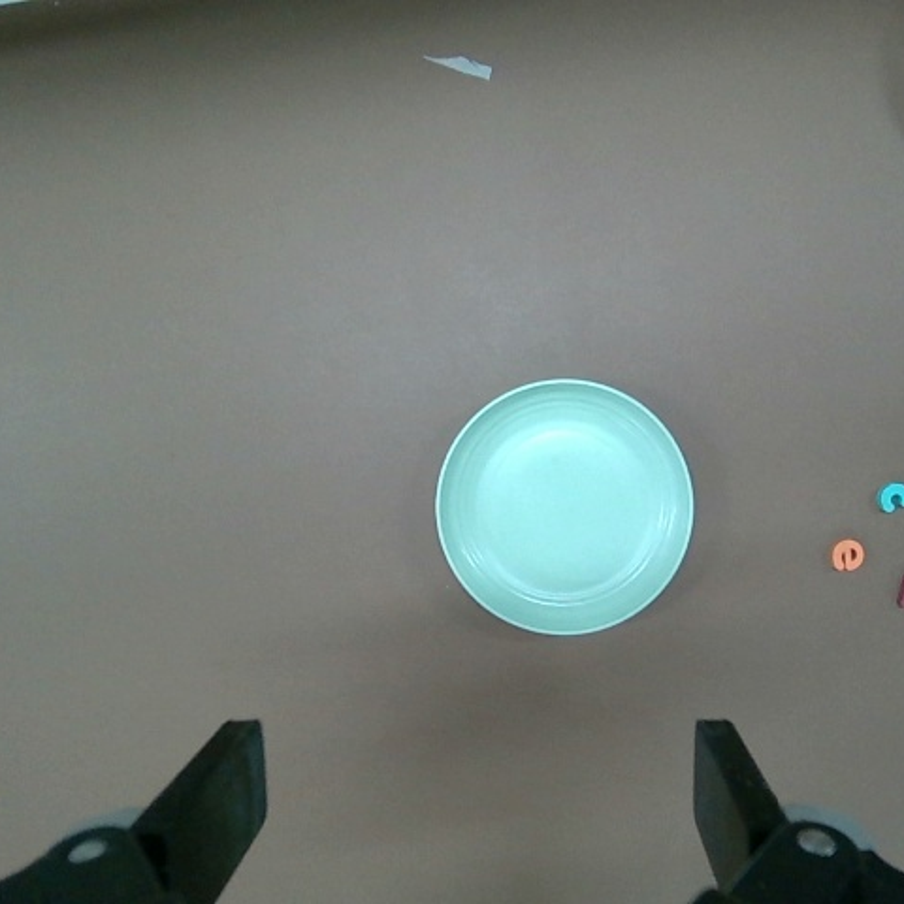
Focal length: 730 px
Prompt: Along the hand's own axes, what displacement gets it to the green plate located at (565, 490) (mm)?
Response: 40 millimetres to the right / 2 millimetres up / 416 millimetres forward.

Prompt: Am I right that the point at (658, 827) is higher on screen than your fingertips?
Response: No.

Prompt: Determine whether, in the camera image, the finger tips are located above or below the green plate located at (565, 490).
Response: Below.

